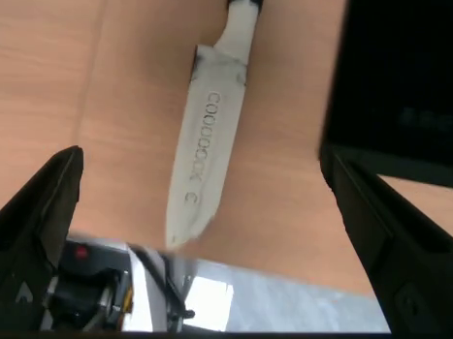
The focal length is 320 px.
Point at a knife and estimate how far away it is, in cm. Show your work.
Location: (206, 156)
Opposite edges: (184, 114), (237, 125)
Span in pixels = sqrt((237 - 184)^2 + (125 - 114)^2) = 54 px
Real span: about 4.6 cm
Distance from the camera = focal length * real span / span in pixels = 320 * 4.6 / 54 = 27.3 cm
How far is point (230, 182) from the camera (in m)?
0.28
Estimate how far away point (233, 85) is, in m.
0.26
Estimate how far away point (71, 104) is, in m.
0.29
